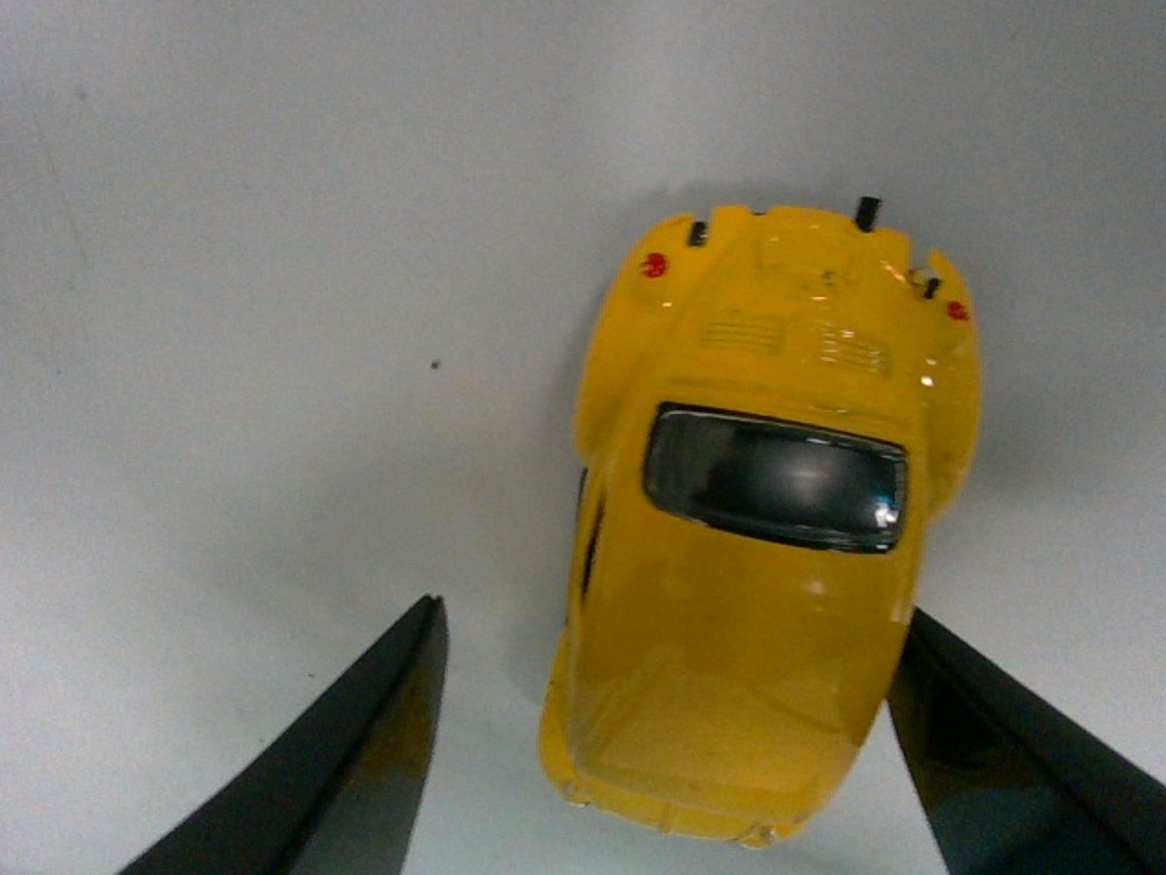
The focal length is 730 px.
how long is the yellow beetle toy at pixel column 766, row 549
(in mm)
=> 82 mm
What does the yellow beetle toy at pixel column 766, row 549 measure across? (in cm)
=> 3.7 cm
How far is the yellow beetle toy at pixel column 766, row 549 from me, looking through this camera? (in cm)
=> 7.3 cm
